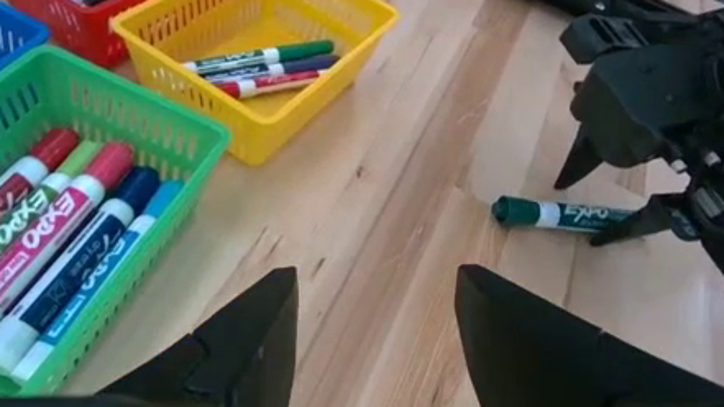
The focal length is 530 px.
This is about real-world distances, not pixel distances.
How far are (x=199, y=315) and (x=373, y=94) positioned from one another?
20.9 centimetres

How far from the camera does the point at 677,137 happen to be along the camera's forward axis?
0.888 ft

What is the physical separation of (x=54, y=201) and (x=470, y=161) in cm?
25.9

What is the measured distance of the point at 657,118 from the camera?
25.9 cm

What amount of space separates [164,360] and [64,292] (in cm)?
19.8

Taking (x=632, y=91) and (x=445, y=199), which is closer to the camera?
(x=632, y=91)

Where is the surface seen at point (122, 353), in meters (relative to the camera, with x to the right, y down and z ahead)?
(-0.110, 0.069, 0.238)

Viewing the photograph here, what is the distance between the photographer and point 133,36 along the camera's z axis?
280mm

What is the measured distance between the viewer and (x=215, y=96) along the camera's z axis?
0.27 m

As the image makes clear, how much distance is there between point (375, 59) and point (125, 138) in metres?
0.21

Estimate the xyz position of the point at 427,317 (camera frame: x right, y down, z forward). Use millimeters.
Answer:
(35, 62, 292)

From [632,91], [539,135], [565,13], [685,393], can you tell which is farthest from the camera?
[565,13]

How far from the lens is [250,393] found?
0.07 m

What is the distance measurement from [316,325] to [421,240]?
8.8 cm

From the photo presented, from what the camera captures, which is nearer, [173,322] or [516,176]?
[173,322]

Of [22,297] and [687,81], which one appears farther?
[687,81]

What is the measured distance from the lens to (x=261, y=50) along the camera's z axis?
35.9 cm

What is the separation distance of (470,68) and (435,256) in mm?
195

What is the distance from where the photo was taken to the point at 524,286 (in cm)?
32.3

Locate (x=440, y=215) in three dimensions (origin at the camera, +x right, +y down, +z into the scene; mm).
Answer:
(49, 8, 339)

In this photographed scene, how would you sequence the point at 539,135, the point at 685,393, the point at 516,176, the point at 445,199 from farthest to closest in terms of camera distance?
the point at 539,135
the point at 516,176
the point at 445,199
the point at 685,393

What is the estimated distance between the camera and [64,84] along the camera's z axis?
267mm

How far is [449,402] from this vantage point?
0.27 metres
